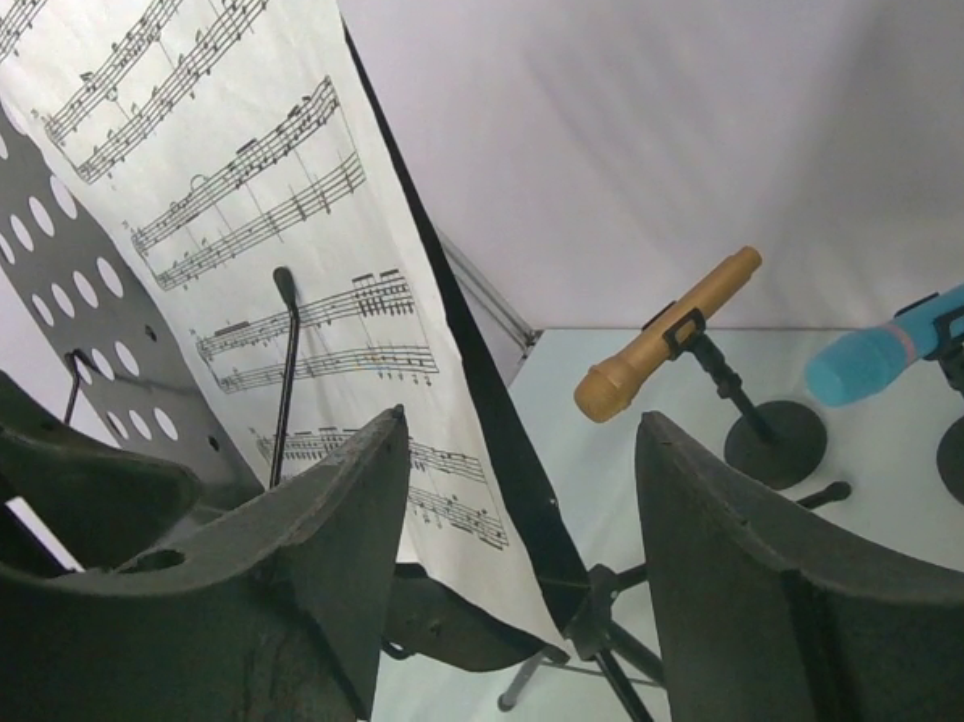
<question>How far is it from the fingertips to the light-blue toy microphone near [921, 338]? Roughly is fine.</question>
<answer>around 17 inches</answer>
